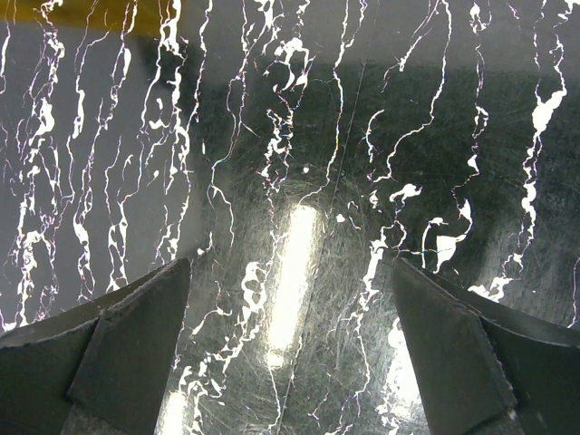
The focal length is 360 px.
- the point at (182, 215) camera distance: 34 cm
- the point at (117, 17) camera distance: 36 cm
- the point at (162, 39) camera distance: 34 cm
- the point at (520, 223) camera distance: 24 cm
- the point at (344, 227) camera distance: 28 cm
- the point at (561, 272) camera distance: 23 cm
